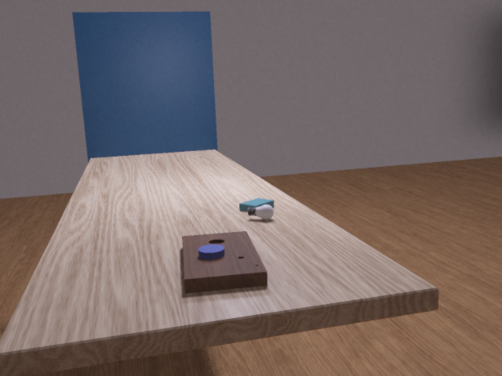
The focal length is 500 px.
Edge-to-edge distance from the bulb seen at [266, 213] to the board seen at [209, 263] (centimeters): 12.7
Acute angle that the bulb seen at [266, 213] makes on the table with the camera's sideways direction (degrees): 17
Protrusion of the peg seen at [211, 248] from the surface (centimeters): 1.0
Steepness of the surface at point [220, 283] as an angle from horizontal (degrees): 90
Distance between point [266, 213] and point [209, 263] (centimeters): 28.5
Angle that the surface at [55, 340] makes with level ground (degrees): 0
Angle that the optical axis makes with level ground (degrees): 11
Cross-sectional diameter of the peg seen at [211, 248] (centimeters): 3.7
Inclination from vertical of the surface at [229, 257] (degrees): 90
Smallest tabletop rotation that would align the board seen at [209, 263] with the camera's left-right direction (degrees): 82
